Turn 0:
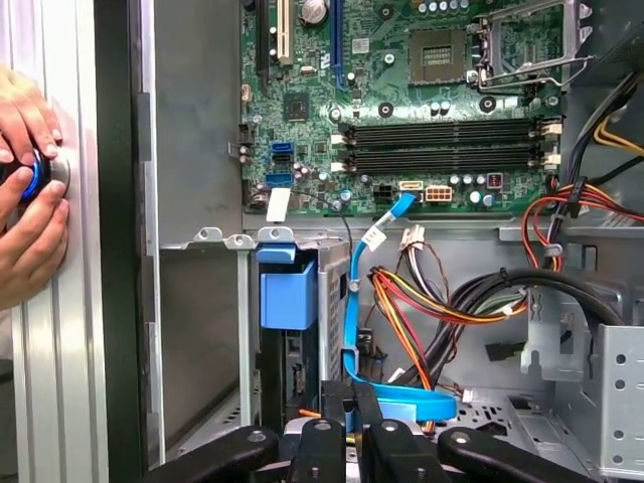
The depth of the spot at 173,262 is 24.4 cm.
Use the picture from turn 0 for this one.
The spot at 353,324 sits 26.1 cm from the camera.
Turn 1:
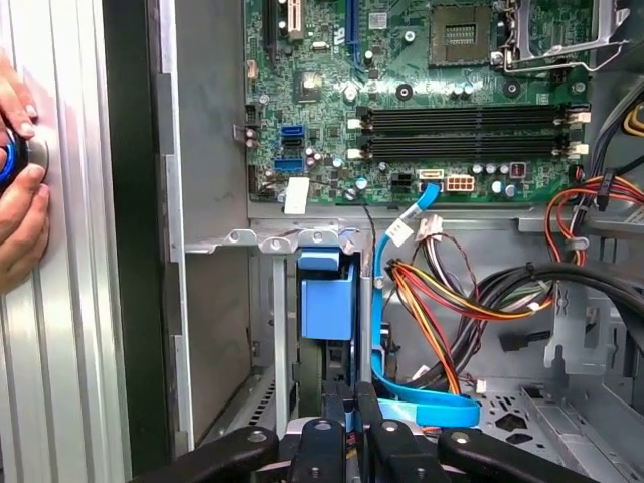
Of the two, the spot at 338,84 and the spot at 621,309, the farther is the spot at 338,84.
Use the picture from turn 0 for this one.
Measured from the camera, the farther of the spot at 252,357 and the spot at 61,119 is the spot at 61,119.
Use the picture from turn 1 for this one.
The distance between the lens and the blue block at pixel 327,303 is 17.2 cm.
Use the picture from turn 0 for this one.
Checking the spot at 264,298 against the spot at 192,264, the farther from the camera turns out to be the spot at 192,264.
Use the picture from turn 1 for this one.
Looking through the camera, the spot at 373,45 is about 29.1 cm away.
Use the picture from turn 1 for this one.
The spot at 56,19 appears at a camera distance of 33.9 cm.
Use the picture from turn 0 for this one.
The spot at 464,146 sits 30.0 cm from the camera.
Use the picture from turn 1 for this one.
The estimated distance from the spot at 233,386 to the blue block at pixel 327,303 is 15.3 cm.
